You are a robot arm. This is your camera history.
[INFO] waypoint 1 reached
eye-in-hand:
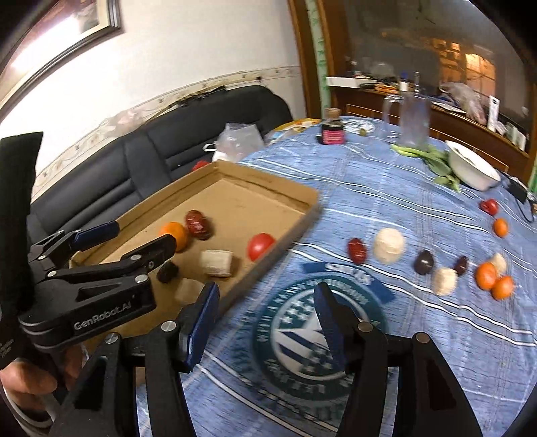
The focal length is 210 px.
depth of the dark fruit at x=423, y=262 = 7 inches
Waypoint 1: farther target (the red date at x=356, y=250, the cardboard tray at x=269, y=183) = the cardboard tray
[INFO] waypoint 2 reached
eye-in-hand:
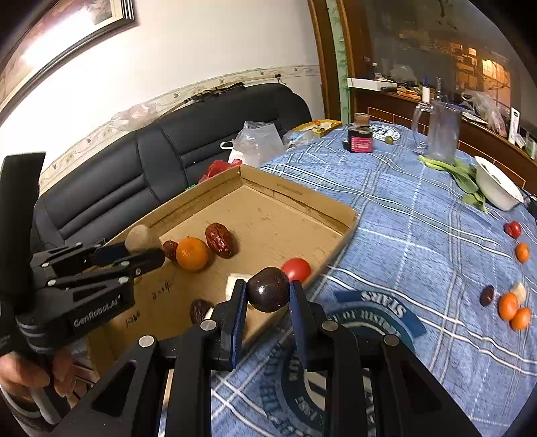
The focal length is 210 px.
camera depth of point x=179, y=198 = 11 inches
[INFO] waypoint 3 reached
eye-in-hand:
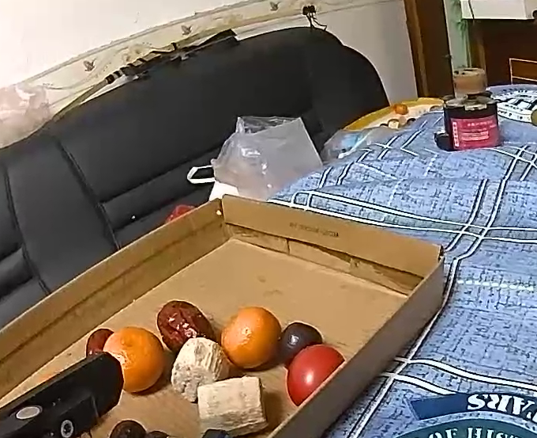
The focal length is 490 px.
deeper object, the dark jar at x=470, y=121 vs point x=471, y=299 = the dark jar at x=470, y=121
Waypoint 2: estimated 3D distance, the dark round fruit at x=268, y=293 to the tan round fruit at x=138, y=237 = 5 inches
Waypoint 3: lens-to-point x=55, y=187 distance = 40 inches
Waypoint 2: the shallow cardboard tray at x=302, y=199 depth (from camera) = 10 inches
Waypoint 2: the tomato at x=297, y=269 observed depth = 7 inches
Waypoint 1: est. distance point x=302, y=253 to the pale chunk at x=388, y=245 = 4 inches
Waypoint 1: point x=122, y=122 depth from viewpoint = 29 inches
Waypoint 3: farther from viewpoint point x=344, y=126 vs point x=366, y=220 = point x=344, y=126
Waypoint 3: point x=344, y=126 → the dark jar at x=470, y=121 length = 34 inches
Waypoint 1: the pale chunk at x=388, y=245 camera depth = 7 inches
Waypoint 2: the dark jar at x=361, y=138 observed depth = 14 inches
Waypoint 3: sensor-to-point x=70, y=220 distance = 40 inches
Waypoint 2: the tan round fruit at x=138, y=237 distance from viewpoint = 6 inches
